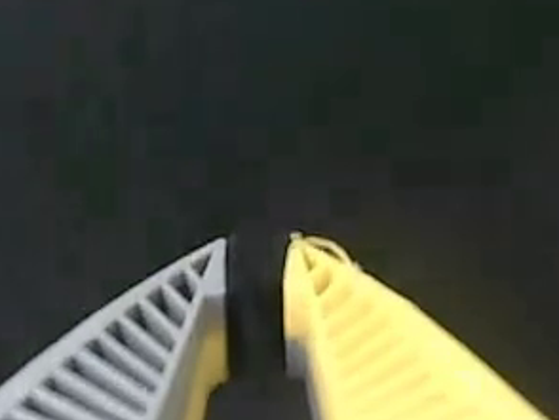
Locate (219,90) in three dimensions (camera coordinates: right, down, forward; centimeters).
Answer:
(-1.8, -3.7, 26.3)

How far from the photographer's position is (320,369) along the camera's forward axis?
0.10 metres

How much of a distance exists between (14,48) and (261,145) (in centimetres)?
10.5

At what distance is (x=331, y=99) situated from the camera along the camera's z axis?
25.2 centimetres

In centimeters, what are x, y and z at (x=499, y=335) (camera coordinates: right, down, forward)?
(5.1, 2.9, 20.4)

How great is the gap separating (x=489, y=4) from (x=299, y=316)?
0.17 m

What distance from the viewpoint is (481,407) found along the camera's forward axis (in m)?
0.09

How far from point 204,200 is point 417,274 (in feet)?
0.21

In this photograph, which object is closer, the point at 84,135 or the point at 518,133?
the point at 518,133

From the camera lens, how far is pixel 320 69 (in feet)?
0.85

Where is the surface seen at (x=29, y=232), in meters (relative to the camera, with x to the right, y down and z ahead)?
(-0.072, 0.006, 0.251)

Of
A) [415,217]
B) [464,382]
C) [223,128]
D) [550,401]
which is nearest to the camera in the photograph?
[464,382]

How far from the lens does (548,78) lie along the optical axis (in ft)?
0.78

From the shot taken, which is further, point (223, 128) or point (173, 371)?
point (223, 128)

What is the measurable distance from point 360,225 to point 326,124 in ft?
0.12

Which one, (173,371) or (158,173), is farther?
(158,173)

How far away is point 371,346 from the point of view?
0.350ft

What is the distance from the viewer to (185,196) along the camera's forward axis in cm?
24.5

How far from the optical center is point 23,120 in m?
0.28

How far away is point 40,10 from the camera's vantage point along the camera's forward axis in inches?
11.93

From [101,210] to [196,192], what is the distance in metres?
0.03

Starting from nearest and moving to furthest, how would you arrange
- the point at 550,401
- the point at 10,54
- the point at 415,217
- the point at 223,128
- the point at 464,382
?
the point at 464,382
the point at 550,401
the point at 415,217
the point at 223,128
the point at 10,54

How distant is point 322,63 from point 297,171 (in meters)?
0.04
